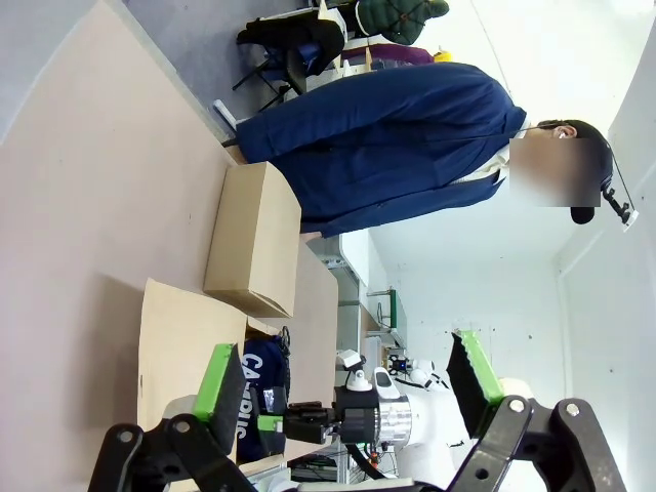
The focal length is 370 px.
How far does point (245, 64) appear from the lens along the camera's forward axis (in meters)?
2.263

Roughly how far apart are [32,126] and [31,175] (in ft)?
0.173

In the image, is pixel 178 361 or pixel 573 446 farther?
pixel 178 361

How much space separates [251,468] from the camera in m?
0.508

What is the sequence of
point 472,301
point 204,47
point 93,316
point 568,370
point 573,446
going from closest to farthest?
1. point 573,446
2. point 93,316
3. point 204,47
4. point 568,370
5. point 472,301

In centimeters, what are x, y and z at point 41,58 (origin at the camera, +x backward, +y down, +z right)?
(-27.7, -20.9, -31.1)

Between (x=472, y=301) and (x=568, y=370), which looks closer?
(x=568, y=370)

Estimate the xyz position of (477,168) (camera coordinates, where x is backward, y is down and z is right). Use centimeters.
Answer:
(-85.9, -20.6, 37.1)

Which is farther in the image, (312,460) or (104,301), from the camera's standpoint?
(312,460)

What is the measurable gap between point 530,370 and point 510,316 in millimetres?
558

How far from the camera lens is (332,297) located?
131.2 cm

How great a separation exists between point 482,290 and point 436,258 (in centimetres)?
59.9

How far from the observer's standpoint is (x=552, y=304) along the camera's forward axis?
3112 millimetres

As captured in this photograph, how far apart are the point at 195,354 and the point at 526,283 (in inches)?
140.62

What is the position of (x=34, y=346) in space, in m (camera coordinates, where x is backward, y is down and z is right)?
(-0.278, 0.095, -0.290)

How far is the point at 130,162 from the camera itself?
43.4 cm

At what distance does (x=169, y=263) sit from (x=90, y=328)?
0.558 feet

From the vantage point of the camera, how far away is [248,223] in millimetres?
598

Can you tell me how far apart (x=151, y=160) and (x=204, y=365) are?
289 millimetres

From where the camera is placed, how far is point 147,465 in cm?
8.0

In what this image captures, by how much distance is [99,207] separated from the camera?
0.383 m

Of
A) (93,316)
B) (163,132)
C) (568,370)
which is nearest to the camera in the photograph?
(93,316)

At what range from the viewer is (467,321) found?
3.329 metres
